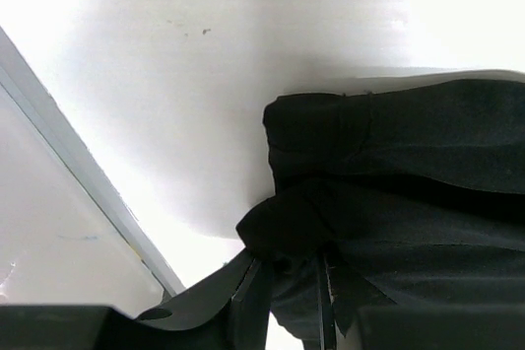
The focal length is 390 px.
> left or right to line up w/ the black cloth @ (463, 190)? Reply in plain English.
In the photo, the black cloth @ (463, 190) is found to the right of the gripper.
> What's the distance from my viewpoint to the black cloth @ (463, 190)? Reply in plain English.
The camera is separated from the black cloth @ (463, 190) by 11.2 cm.
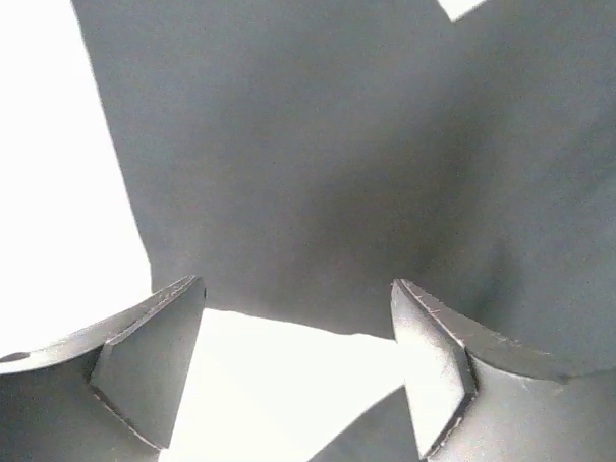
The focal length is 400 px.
> left or right to line up w/ the black cloth @ (321, 147)? Reply in plain English.
In the photo, the black cloth @ (321, 147) is found to the right of the gripper.
> What's the distance from my viewpoint to the black cloth @ (321, 147)? Reply in plain English.
The camera is separated from the black cloth @ (321, 147) by 26.2 cm.
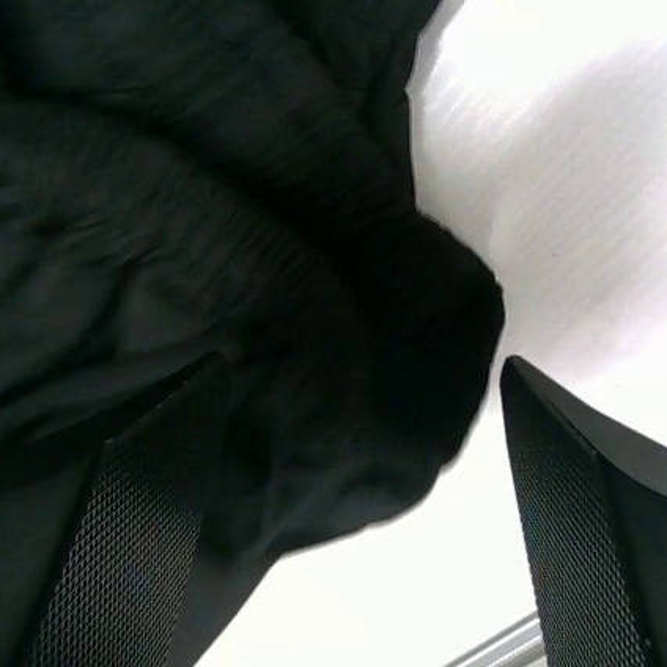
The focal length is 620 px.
> left or right to line up w/ the black cloth @ (148, 109)? Reply in plain English.
In the photo, the black cloth @ (148, 109) is found to the left of the gripper.
> What's the distance from my viewpoint to the black cloth @ (148, 109)? Reply in plain English.
The camera is separated from the black cloth @ (148, 109) by 13.0 cm.
